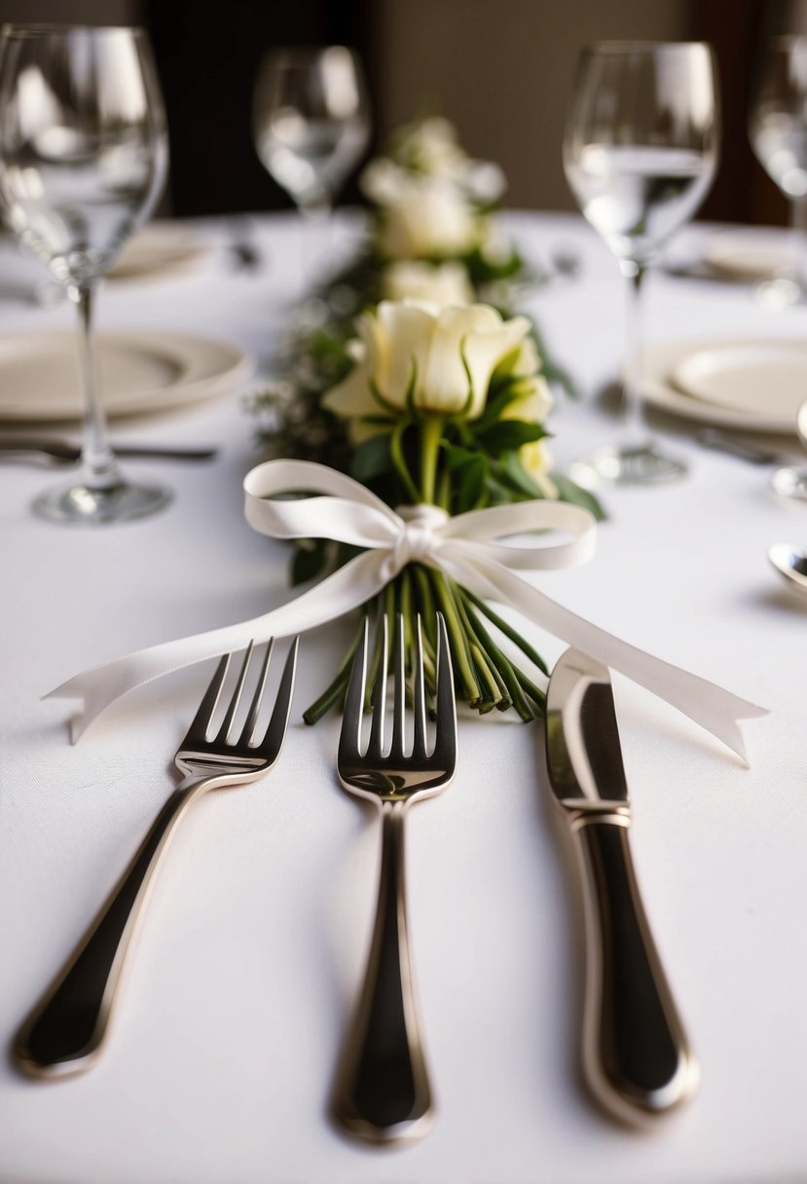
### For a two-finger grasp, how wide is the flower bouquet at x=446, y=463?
12.1 centimetres

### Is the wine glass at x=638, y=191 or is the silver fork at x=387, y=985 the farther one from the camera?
the wine glass

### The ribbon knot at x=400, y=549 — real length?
26.6 centimetres

